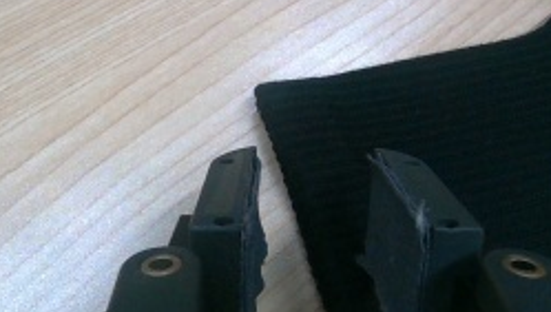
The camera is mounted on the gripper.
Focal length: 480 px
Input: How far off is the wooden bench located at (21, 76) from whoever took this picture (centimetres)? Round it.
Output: About 14 cm
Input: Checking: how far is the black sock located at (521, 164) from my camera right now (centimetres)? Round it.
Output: About 13 cm
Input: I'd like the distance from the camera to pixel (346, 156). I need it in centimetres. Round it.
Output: About 12 cm
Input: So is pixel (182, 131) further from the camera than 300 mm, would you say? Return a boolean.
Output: False
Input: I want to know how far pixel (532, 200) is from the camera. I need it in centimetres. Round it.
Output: About 12 cm
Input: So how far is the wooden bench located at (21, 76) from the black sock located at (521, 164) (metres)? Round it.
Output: About 0.15 m
